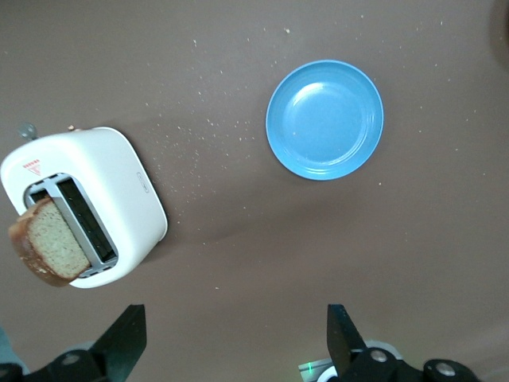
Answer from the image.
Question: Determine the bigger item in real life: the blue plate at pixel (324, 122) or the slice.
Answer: the blue plate

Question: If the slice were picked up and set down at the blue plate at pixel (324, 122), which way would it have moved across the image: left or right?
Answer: right

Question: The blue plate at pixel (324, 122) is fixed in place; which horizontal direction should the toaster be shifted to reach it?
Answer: right

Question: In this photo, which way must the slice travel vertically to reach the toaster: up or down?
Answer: up

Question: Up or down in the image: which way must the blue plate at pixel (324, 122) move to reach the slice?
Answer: down

